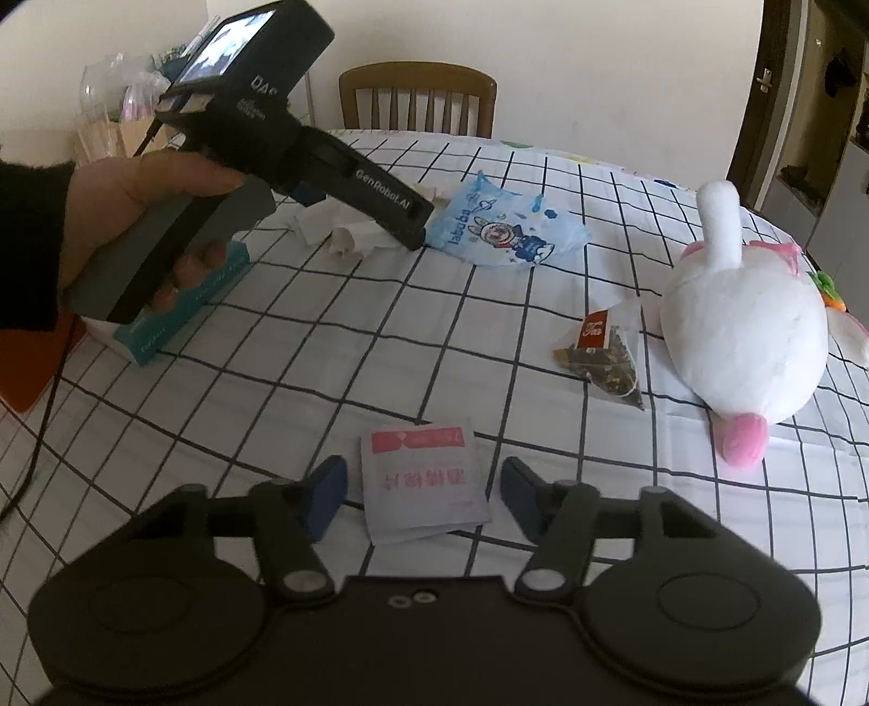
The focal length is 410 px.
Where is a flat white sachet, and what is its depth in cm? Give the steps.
Pixel: (424, 481)
Edges: (361, 489), (487, 469)
Size in pixels = √((487 − 361)² + (489 − 469)²) = 128 px
Actual size ≈ 5.2 cm
Depth = focal length × actual size / size in pixels = 410 × 5.2 / 128 = 16.7 cm
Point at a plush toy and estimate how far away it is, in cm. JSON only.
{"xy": [744, 326], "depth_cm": 14.0}
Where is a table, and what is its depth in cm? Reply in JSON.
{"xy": [228, 391], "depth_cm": 19.3}
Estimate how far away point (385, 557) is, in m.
0.142
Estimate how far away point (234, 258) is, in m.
0.251
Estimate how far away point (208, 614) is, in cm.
4.4
